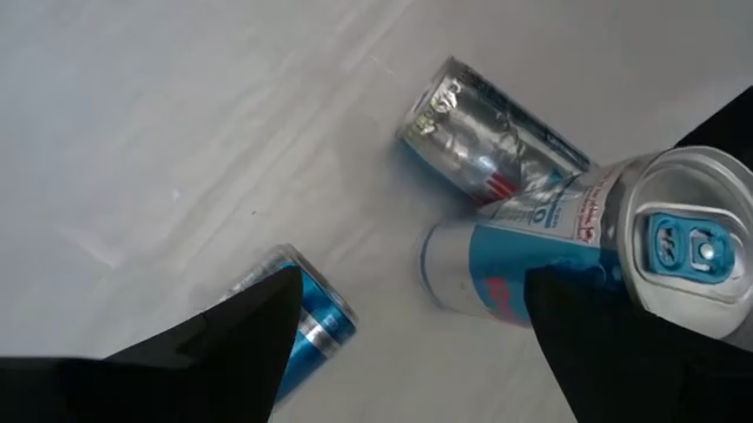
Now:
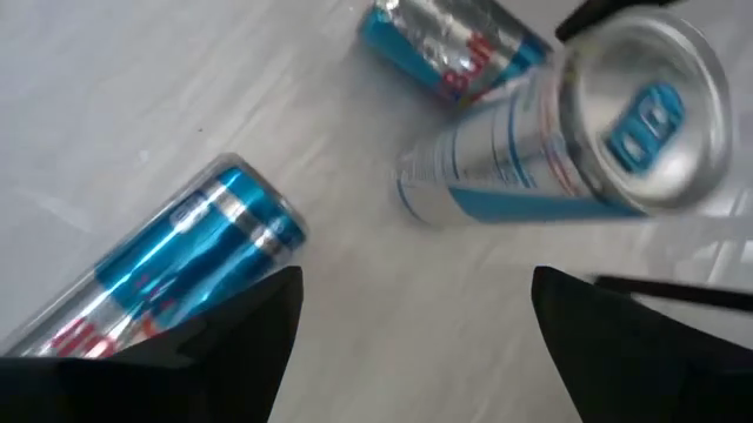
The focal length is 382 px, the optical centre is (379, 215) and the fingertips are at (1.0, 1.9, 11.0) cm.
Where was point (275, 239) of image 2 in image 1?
[325, 332]
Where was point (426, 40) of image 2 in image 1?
[460, 147]
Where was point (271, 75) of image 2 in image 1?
[319, 163]
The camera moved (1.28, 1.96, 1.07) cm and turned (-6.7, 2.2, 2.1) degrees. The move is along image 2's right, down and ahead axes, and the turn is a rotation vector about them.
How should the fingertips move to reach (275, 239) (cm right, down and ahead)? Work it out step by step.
Same point in image 1: (325, 332)
Lens distortion: small
Without the rotation = (325, 332) rotated by (6.7, -2.2, -2.1) degrees = (315, 287)
Disparity in y = 287 - 239 = 48 px
Pixels from centre = 287 - 215 = 72 px
Depth = (focal length * move down - pixels from centre * move ahead) / disparity = (382 * 1.96 - 72 * 1.07) / 48 = (748.72 - 77.04) / 48 = 671.68 / 48 = 14.0 cm
Right of the camera = (x - centre x) * depth / focal length = (275 - 379) * 14.0 / 382 = -3.8 cm
Down from the camera = (y - centre y) * depth / focal length = (239 - 215) * 14.0 / 382 = 0.9 cm
From the fingertips = (right, down, depth) - fingertips = (-3.8, 0.9, 14.0) - (1.0, 1.9, 11.0) = (-4.8, -1.0, 3.0) cm
Between the fingers? no
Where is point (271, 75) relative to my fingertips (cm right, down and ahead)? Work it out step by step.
Same point in image 1: (319, 163)
Lens distortion: small
Without the rotation = (319, 163) rotated by (6.7, -2.2, -2.1) degrees = (300, 119)
Disparity in y = 119 - 75 = 44 px
Pixels from centre = 119 - 215 = -96 px
Depth = (focal length * move down - pixels from centre * move ahead) / disparity = (382 * 1.96 - (-96) * 1.07) / 44 = (748.72 - (-102.72)) / 44 = 851.44 / 44 = 19.4 cm
Right of the camera = (x - centre x) * depth / focal length = (271 - 379) * 19.4 / 382 = -5.5 cm
Down from the camera = (y - centre y) * depth / focal length = (75 - 215) * 19.4 / 382 = -7.1 cm
From the fingertips = (right, down, depth) - fingertips = (-5.5, -7.1, 19.4) - (1.0, 1.9, 11.0) = (-6.5, -9.0, 8.4) cm
Between the fingers? no
